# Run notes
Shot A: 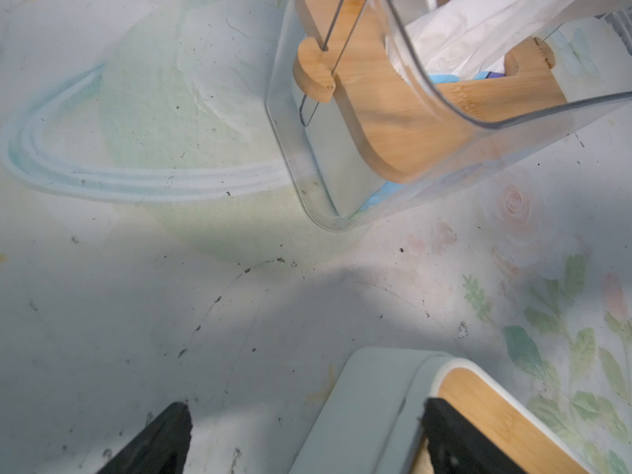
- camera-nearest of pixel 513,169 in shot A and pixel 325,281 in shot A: pixel 325,281 in shot A
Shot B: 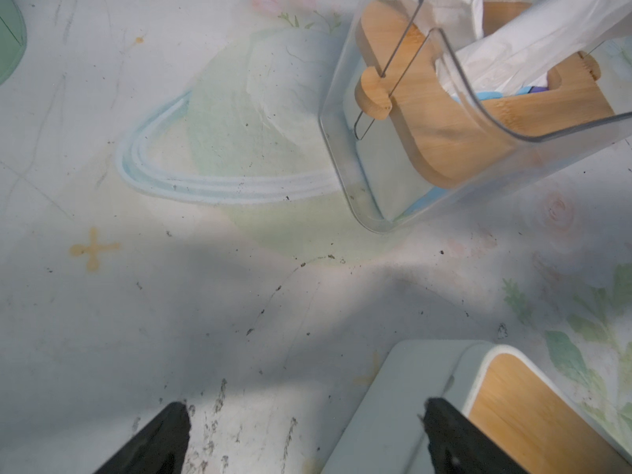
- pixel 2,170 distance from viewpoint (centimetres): 14.9
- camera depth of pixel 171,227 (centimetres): 16.5
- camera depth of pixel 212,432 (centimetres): 13.9
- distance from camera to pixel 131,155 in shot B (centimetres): 17.1
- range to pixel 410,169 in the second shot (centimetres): 16.2
